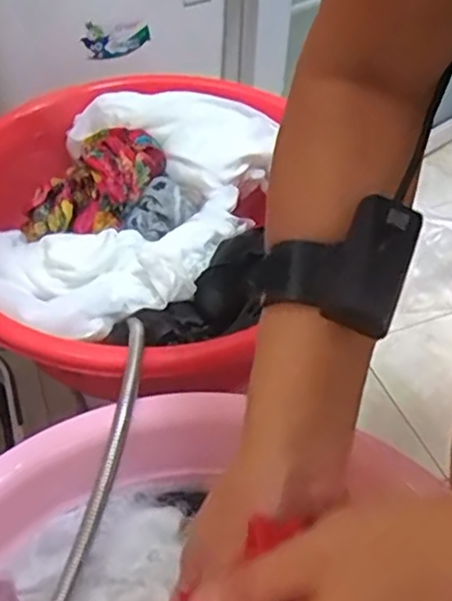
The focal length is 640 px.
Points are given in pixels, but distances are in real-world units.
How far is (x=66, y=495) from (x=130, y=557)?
0.07 meters

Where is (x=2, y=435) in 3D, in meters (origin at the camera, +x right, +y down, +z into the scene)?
(-0.383, 0.231, 1.109)

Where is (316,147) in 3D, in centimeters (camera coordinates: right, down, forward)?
(5.1, -8.7, 36.2)

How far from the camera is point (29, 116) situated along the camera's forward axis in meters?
0.81

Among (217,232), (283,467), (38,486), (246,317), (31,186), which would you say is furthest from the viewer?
(31,186)

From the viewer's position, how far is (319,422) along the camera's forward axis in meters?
0.35

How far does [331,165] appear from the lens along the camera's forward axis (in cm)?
36.3

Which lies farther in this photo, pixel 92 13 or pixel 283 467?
pixel 92 13

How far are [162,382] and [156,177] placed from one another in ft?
0.91

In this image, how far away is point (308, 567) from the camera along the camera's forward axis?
27.7 centimetres

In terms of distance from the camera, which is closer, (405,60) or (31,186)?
(405,60)

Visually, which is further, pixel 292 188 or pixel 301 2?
pixel 301 2

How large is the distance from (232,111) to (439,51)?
47.1cm

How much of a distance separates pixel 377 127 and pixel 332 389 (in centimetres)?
14.7

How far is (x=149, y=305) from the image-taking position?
0.61m

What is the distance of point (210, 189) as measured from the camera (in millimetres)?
733

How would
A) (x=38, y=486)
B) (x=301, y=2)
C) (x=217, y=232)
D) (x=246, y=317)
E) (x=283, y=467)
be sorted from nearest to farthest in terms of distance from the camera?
(x=283, y=467) → (x=38, y=486) → (x=246, y=317) → (x=217, y=232) → (x=301, y=2)

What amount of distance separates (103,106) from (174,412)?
1.481 ft

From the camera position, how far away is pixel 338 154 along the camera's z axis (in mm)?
362

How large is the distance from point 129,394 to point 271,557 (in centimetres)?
24.0

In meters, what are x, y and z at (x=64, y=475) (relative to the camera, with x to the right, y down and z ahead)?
(-0.121, 0.130, 0.490)

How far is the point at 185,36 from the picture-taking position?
93.9 centimetres

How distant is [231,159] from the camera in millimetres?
742
